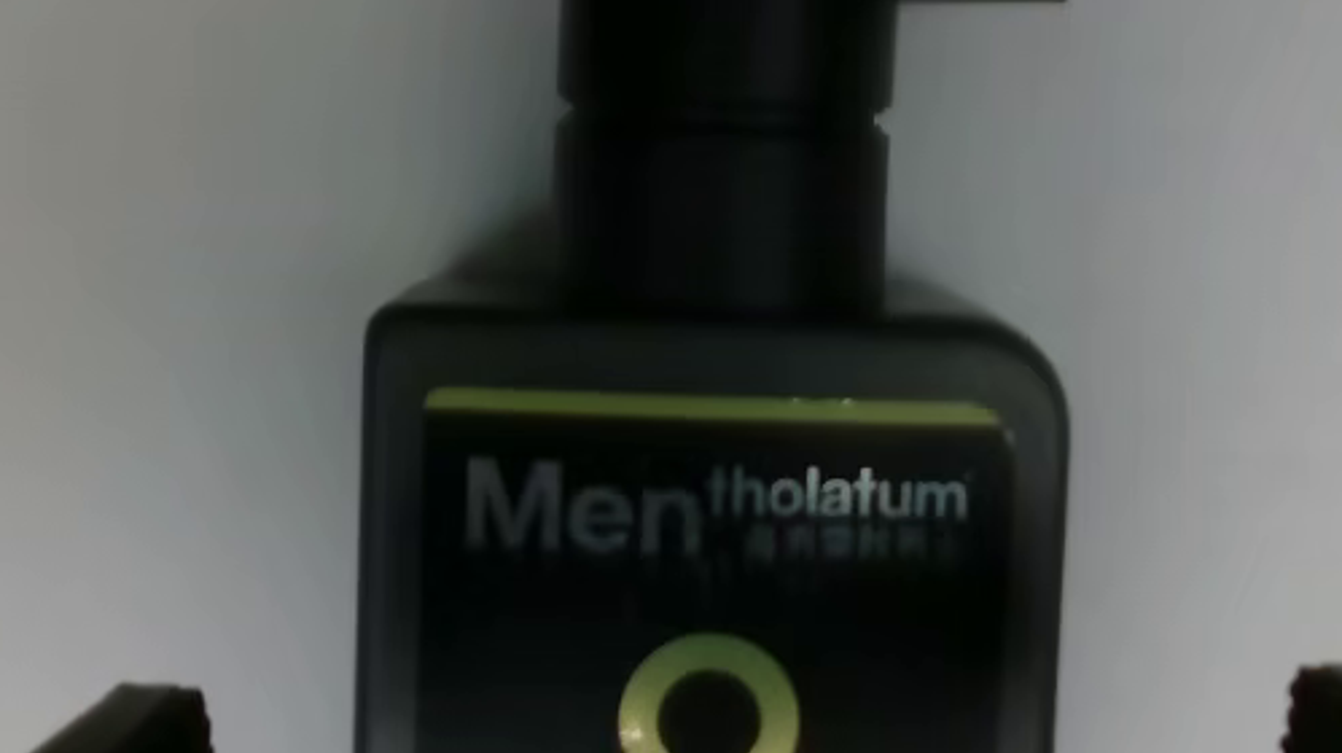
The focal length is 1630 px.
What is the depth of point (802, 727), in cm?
14.2
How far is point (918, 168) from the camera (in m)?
0.175
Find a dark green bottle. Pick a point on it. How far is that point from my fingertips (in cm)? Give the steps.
Where the fingertips would meet: pixel (744, 732), depth ≈ 12.4 cm
Dark green bottle: pixel (705, 633), depth ≈ 14.1 cm
Forward = object depth - fingertip depth = 14.1 - 12.4 = 1.7 cm
Right of the fingertips ≈ -0.3 cm
Down from the fingertips ≈ -0.4 cm
Straight-line distance = √(forward² + right² + down²) = √(1.7² + (-0.3)² + (-0.4)²) = 1.8 cm
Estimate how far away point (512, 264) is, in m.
0.175
